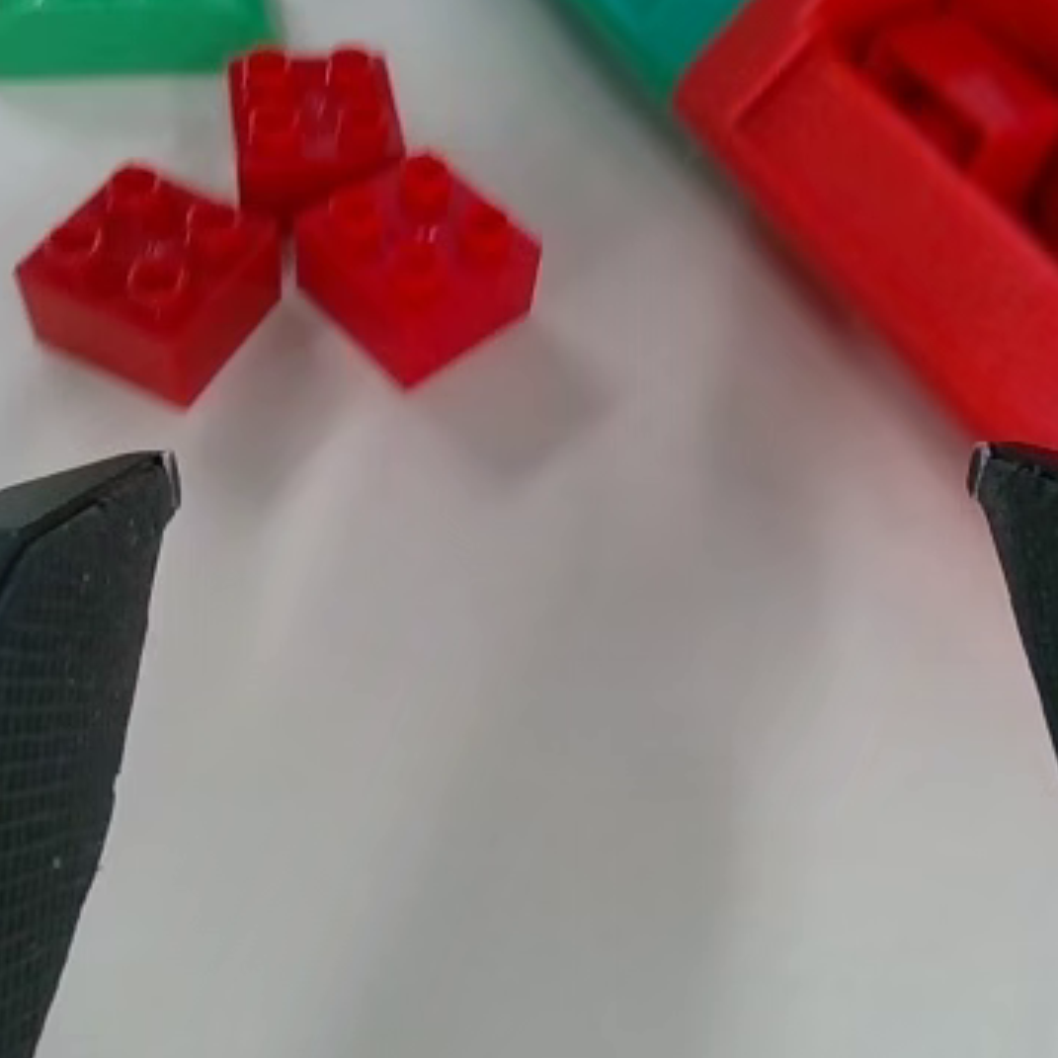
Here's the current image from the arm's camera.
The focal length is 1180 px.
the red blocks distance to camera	20 centimeters
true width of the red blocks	4 centimeters
